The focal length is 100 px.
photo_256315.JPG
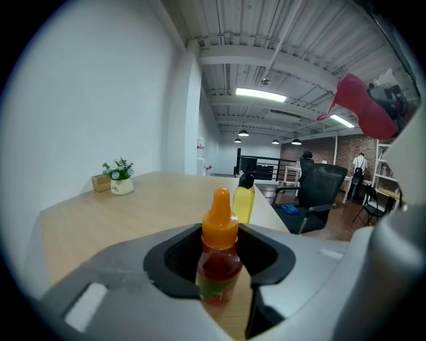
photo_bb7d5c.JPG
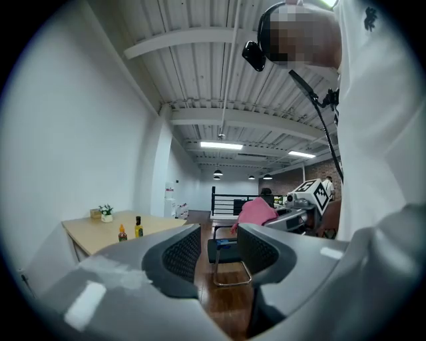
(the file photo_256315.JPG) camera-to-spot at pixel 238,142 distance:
4.335m
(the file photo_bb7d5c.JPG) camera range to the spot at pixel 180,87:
1.477m
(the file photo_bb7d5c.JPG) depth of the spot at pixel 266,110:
1.895m
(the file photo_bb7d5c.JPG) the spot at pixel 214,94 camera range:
1.663m
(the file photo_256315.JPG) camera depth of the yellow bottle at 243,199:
0.189m
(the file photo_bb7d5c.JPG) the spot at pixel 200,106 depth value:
1.985m
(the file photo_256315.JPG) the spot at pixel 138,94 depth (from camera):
0.596m
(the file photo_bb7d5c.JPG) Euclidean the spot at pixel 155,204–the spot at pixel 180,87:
2.212m
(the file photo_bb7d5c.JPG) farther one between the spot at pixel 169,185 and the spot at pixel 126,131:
The spot at pixel 169,185
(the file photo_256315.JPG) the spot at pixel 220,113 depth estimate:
3.898m
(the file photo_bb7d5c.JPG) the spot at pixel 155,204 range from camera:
1.634m
